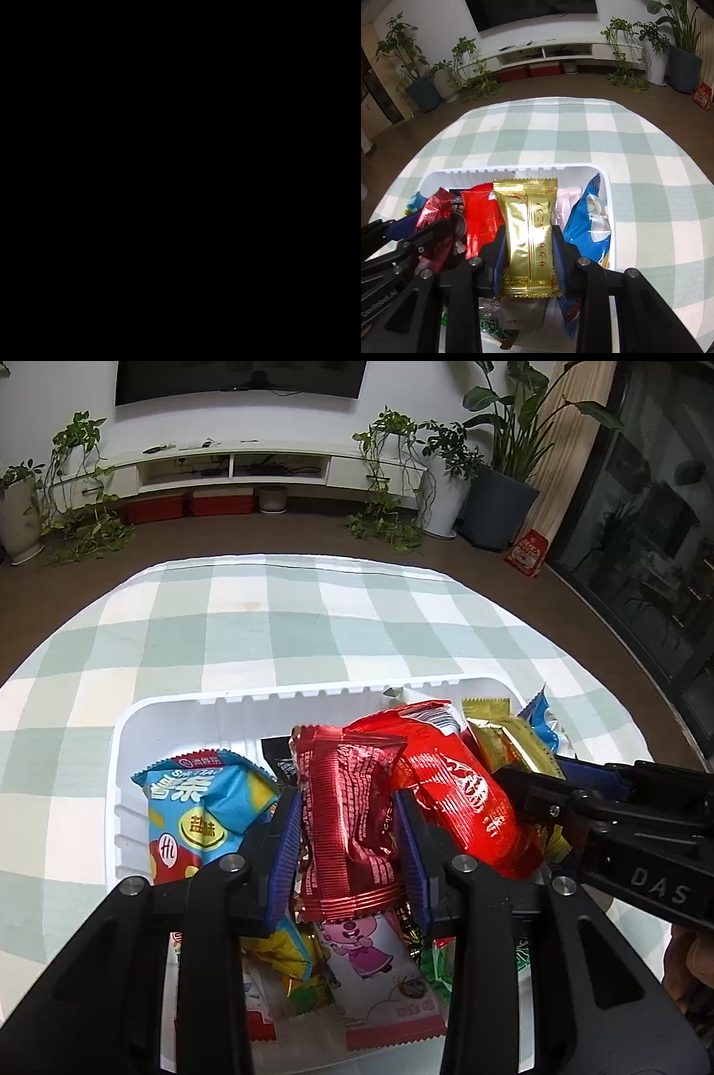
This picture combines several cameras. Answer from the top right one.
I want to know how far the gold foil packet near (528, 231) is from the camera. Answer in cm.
10.8
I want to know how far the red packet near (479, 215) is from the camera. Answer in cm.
14.4
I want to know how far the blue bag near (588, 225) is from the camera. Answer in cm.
13.1
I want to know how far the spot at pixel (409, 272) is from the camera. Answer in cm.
6.4
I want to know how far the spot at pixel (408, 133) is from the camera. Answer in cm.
170.0
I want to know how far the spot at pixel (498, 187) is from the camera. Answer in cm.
12.6
